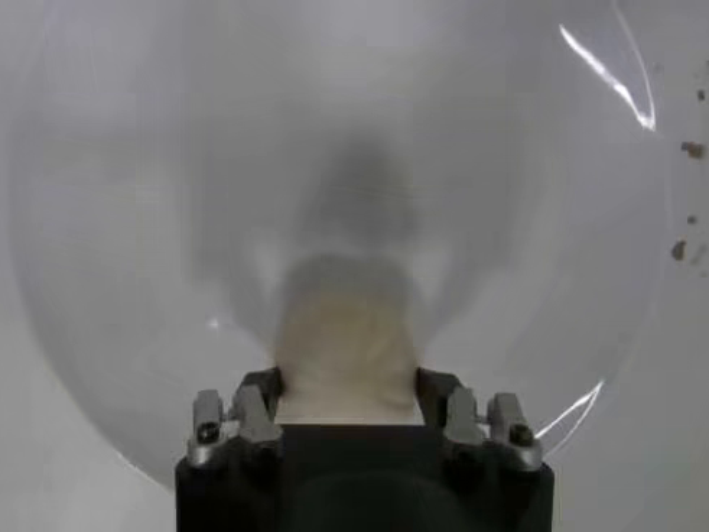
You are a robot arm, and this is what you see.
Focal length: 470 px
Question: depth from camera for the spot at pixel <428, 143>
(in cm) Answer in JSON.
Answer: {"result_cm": 24.2}

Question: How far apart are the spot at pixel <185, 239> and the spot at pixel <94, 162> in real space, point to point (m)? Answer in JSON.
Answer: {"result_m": 0.054}

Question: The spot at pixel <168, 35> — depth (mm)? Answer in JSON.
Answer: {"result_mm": 210}

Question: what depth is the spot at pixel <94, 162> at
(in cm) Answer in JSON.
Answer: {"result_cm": 21.2}

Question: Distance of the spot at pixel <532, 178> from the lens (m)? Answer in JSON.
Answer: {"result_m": 0.249}

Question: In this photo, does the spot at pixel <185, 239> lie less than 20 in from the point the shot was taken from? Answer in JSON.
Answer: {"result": true}

